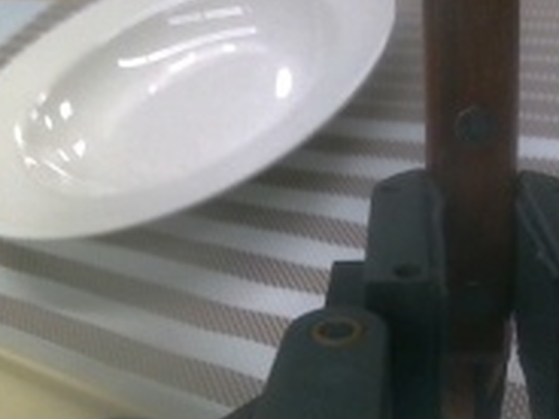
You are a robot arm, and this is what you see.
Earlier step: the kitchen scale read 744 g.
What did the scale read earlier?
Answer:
744 g
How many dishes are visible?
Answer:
There is one dish in view.
So how far away from us is pixel (466, 132) in this picture, in cm? Tell me briefly.
Answer:
Somewhere near 8.2 cm.
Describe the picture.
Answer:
A dark gripper holds a reddish-brown handle with a rivet, beside a shiny white oval dish on a striped brown and white mat.
is pixel (177, 34) more distant from the lens than the spot located at (469, 7)
Answer:
Yes.
